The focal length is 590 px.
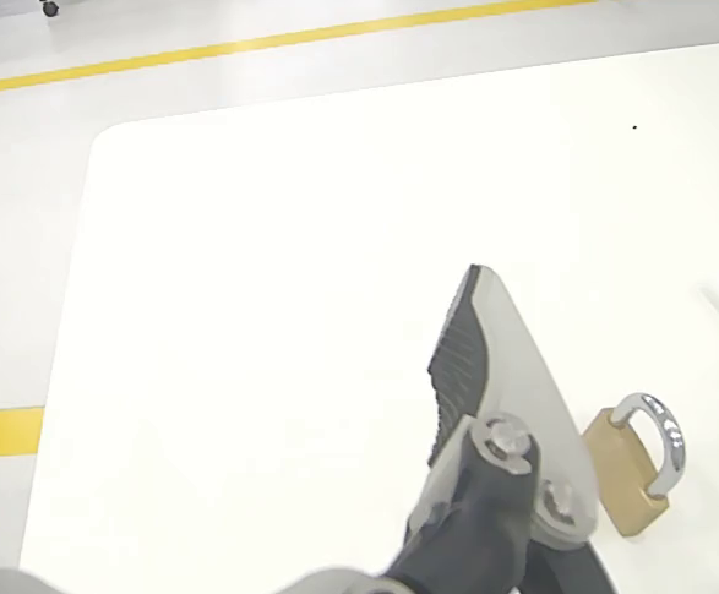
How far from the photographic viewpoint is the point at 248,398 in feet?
1.066

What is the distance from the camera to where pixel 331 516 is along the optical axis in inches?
11.49

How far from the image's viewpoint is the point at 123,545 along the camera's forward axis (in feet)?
0.894

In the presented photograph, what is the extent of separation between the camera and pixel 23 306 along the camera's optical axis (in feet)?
4.080

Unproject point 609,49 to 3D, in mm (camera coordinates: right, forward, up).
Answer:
(736, 1926, 740)

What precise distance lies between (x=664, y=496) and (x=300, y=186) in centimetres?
27.3

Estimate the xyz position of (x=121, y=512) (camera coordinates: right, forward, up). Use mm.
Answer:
(-116, 282, -110)

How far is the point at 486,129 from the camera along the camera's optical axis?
479 millimetres

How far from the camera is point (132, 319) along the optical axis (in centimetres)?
35.3

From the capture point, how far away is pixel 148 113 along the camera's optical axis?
175.7 cm

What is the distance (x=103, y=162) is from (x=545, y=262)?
0.330 meters

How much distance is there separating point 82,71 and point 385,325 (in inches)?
81.28

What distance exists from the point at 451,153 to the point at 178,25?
210.6 cm

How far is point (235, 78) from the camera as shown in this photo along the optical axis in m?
1.881

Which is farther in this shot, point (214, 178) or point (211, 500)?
point (214, 178)

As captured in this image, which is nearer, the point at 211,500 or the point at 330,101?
the point at 211,500

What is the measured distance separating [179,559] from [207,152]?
0.303 m

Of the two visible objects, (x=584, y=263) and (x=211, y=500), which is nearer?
(x=211, y=500)

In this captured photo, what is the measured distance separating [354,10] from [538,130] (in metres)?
1.927

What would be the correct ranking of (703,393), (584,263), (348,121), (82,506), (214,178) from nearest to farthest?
(82,506)
(703,393)
(584,263)
(214,178)
(348,121)

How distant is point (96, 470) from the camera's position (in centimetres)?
29.3

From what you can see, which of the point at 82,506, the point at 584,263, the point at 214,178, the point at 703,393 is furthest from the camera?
the point at 214,178

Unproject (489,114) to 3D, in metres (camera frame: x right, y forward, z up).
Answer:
(0.100, 0.491, 0.143)
